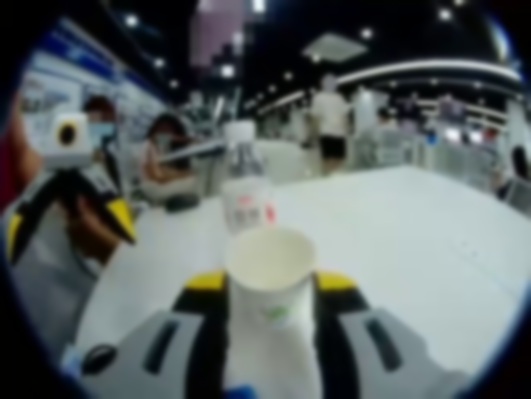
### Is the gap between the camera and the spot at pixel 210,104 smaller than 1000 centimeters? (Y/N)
Y

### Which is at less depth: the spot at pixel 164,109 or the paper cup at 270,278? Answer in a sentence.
Measured from the camera, the closer of the spot at pixel 164,109 and the paper cup at 270,278 is the paper cup at 270,278.

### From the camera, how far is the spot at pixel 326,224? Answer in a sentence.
The depth of the spot at pixel 326,224 is 30.6 centimeters.

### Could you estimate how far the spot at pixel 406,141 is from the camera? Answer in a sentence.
Along the camera's viewing axis, the spot at pixel 406,141 is 245.4 centimeters out.

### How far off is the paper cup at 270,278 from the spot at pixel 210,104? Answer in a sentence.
The real-world distance between the spot at pixel 210,104 and the paper cup at 270,278 is approximately 474.2 centimeters.

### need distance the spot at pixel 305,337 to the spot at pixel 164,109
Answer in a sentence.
Measured in 3D, the distance from the spot at pixel 305,337 to the spot at pixel 164,109 is 544.6 centimeters.

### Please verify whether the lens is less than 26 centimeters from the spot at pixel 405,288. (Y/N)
Y

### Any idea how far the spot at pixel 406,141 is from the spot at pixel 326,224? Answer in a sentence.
The actual distance between the spot at pixel 406,141 and the spot at pixel 326,224 is close to 344.2 centimeters.

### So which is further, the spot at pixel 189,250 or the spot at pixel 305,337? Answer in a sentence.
Checking the spot at pixel 189,250 against the spot at pixel 305,337, the farther from the camera turns out to be the spot at pixel 189,250.

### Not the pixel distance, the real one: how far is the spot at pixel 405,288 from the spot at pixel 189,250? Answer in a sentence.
As the crow flies, the spot at pixel 405,288 to the spot at pixel 189,250 is 31.4 centimeters.

